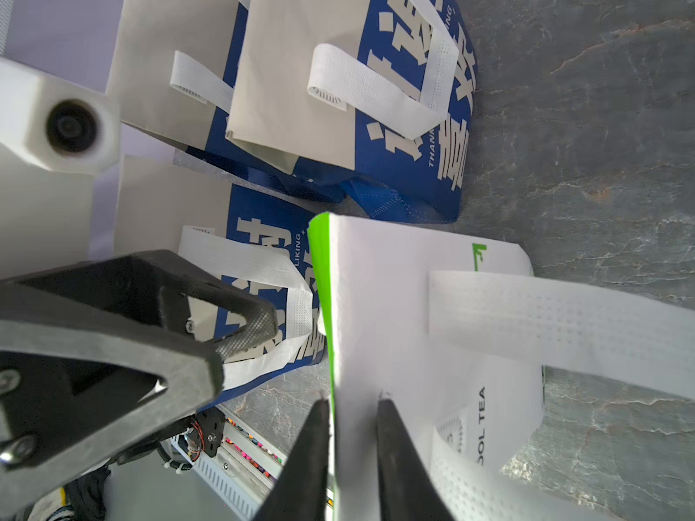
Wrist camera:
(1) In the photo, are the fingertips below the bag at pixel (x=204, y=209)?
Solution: yes
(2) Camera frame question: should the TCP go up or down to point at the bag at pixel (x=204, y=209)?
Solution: up
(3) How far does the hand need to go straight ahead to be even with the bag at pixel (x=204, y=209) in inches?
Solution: 6.7
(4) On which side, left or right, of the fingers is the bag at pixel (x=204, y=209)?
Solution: left
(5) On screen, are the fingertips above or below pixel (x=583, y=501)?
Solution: above
